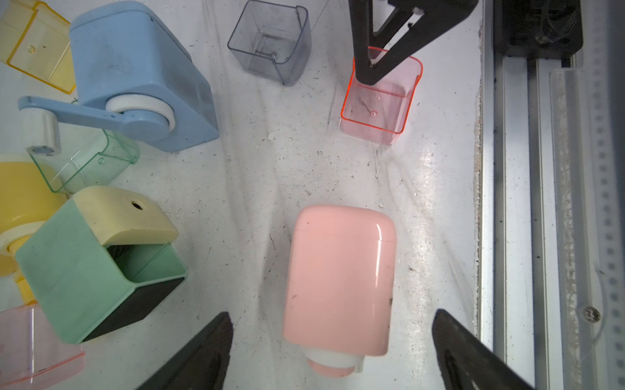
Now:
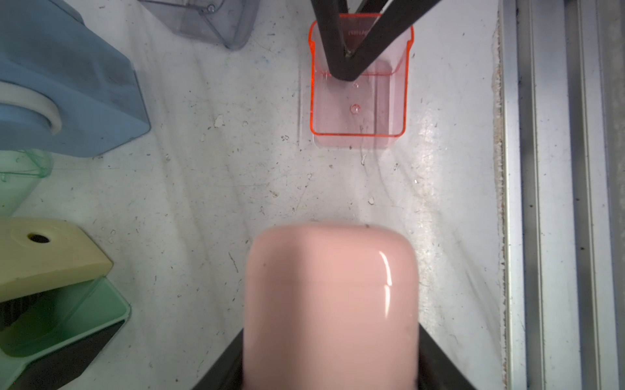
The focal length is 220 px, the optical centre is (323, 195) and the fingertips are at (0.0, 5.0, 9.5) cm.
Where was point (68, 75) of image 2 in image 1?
[186, 96]
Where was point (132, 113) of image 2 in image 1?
[212, 124]
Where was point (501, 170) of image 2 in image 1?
[478, 192]
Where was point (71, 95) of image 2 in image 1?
[186, 109]
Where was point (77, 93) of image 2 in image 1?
[189, 108]
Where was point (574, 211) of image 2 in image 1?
[531, 227]
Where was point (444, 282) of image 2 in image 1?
[433, 271]
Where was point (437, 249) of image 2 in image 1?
[428, 246]
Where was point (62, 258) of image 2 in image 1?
[152, 222]
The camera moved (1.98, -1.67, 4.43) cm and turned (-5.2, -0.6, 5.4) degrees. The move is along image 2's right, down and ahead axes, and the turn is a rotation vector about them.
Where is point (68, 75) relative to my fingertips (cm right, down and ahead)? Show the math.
Same point in image 1: (186, 96)
Lens distortion: small
With the camera's turn undone = (186, 96) rotated by (5.2, 0.6, -5.4) degrees = (173, 86)
Parallax in x = 173 − 68 = 105 px
Pixels from centre = 173 − 323 = -150 px
Depth = (focal length × move right − pixels from centre × move ahead) ÷ parallax = (220 × 1.98 − (-150) × 4.43) ÷ 105 = (435.6 − (-664.5)) ÷ 105 = 1100.1 ÷ 105 = 10.5 cm
Right of the camera ≈ -12.2 cm
Down from the camera ≈ -5.4 cm
From the fingertips = (right, down, depth) − fingertips = (-12.2, -5.4, 10.5) − (0.0, 5.0, 9.5) = (-12.2, -10.4, 1.0) cm
Between the fingers? no
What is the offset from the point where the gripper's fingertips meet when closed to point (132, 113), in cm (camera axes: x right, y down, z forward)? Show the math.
Same point in image 1: (212, 124)
Lens distortion: small
With the camera's turn undone = (212, 124) rotated by (5.2, 0.6, -5.4) degrees = (204, 113)
Parallax in x = 204 − 132 = 72 px
Pixels from centre = 204 − 323 = -119 px
Depth = (focal length × move right − pixels from centre × move ahead) ÷ parallax = (220 × 1.98 − (-119) × 4.43) ÷ 72 = (435.6 − (-527.17)) ÷ 72 = 962.77 ÷ 72 = 13.4 cm
Right of the camera ≈ -11.7 cm
Down from the camera ≈ -4.7 cm
From the fingertips = (right, down, depth) − fingertips = (-11.7, -4.7, 13.4) − (0.0, 5.0, 9.5) = (-11.7, -9.7, 3.9) cm
Between the fingers? no
